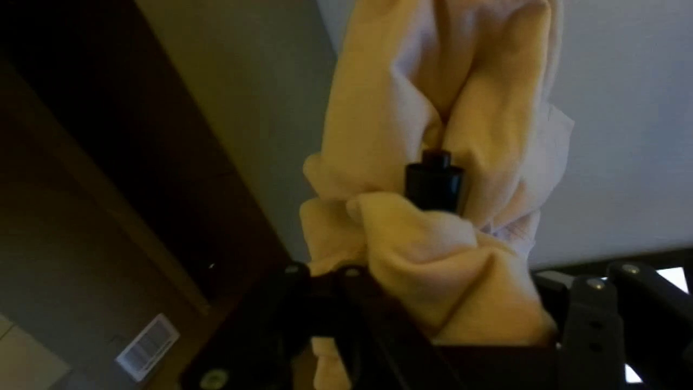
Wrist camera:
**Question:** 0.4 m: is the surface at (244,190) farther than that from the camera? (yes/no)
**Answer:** Yes.

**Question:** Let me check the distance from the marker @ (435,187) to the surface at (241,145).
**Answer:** 45.8 cm.

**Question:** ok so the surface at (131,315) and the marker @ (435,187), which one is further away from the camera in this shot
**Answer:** The surface at (131,315).

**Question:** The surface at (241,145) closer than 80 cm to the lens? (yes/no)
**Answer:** Yes.

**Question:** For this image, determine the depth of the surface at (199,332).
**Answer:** 60.6 cm.

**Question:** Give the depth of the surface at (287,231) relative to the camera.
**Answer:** 63.9 cm.

